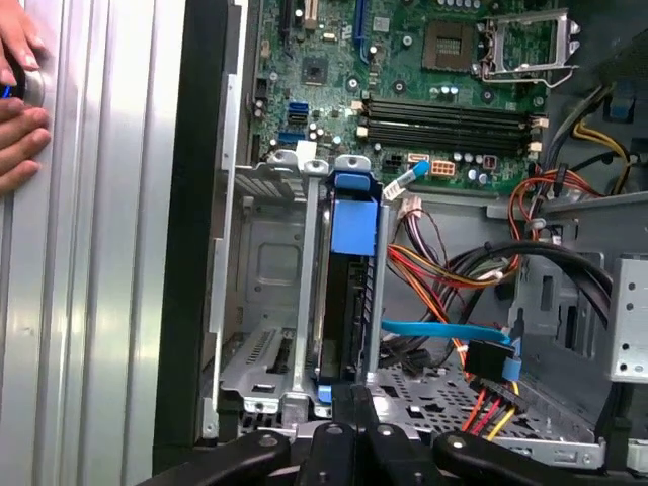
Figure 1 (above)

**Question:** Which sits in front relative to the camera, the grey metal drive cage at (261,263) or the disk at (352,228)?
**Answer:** Of the grey metal drive cage at (261,263) and the disk at (352,228), nearest the camera position is the disk.

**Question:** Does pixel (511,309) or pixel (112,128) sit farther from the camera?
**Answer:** Measured from the camera, the farther of pixel (511,309) and pixel (112,128) is pixel (112,128).

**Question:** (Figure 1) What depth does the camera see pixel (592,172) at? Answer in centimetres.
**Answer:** Pixel (592,172) has a depth from the camera of 35.0 cm.

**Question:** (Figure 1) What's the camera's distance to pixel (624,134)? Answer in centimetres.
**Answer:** The camera depth at pixel (624,134) is 34.9 cm.

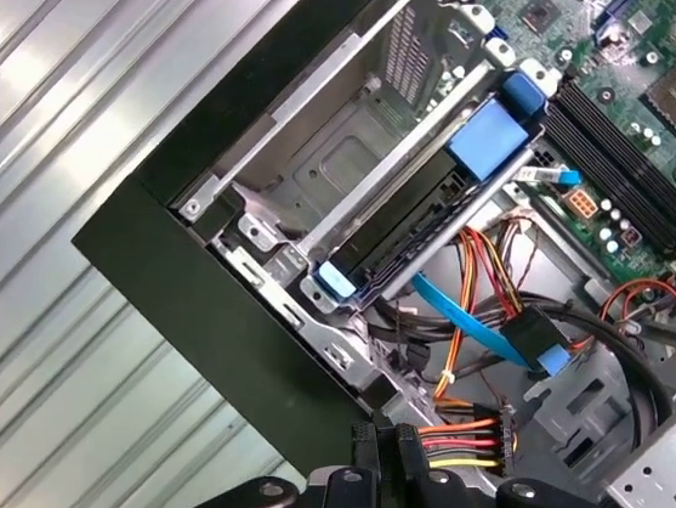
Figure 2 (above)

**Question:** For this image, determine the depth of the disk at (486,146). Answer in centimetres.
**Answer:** The distance from the camera to the disk at (486,146) is 19.0 cm.

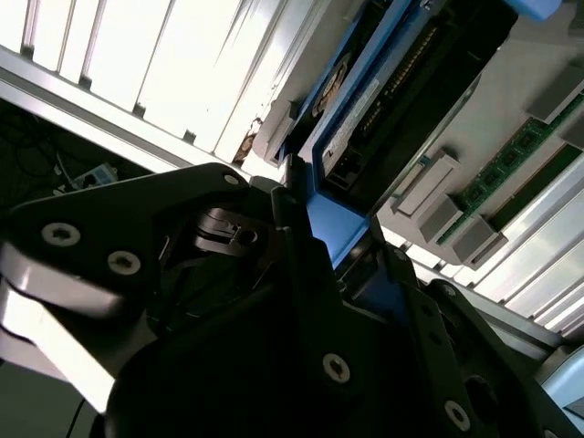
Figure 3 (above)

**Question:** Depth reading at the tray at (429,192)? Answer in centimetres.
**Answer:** The range from the camera to the tray at (429,192) is 26.9 cm.

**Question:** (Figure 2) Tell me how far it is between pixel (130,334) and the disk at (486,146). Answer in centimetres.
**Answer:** Between pixel (130,334) and the disk at (486,146), the distance is 29.8 cm.

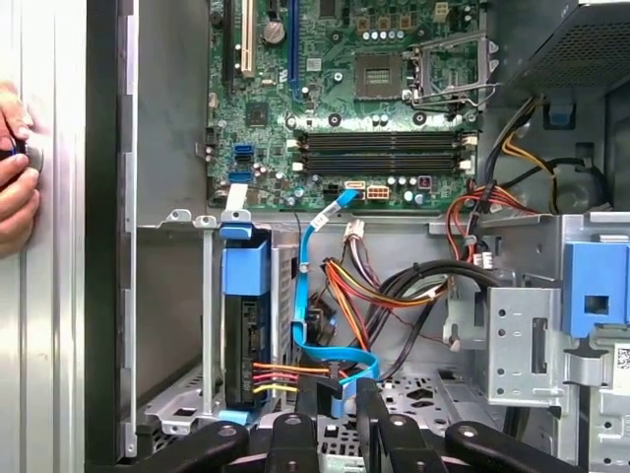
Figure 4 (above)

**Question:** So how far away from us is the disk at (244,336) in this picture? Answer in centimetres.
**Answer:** The estimated depth of the disk at (244,336) from the camera is 22.5 cm.

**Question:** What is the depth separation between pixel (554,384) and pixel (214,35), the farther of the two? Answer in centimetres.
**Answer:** The range offset of pixel (214,35) beyond pixel (554,384) is 17.1 cm.

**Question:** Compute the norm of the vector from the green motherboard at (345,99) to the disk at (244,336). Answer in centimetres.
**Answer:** The green motherboard at (345,99) and the disk at (244,336) are 23.4 cm apart.

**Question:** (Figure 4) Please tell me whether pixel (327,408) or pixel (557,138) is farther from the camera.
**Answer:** Comparing pixel (327,408) with pixel (557,138), the object at greater depth is pixel (557,138).

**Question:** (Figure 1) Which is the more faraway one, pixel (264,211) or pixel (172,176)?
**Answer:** Between pixel (264,211) and pixel (172,176), the one lying at greater depth is pixel (264,211).

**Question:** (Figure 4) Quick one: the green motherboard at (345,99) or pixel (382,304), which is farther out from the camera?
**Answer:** Given pixel (382,304) and the green motherboard at (345,99), the farther one from the lens is the green motherboard at (345,99).

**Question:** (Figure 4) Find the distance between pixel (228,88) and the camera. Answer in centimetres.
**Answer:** From the lens, pixel (228,88) is about 36.4 cm away.

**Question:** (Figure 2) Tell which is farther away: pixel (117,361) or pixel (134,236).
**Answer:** Measured from the camera, the farther of pixel (117,361) and pixel (134,236) is pixel (117,361).

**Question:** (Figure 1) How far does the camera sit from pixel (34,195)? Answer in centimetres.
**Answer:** The distance between the camera and pixel (34,195) comes out to 35.0 cm.

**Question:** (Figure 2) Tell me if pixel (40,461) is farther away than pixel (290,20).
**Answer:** Yes

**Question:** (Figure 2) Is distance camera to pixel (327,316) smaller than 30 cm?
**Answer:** Yes

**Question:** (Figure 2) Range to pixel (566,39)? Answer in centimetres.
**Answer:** From the lens, pixel (566,39) is about 32.4 cm away.

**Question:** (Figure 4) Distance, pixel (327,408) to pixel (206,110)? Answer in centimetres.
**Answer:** distance from pixel (327,408) to pixel (206,110) is roughly 30.5 cm

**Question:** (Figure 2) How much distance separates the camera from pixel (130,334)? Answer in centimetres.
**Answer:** Along the camera's viewing axis, pixel (130,334) is 36.6 cm out.

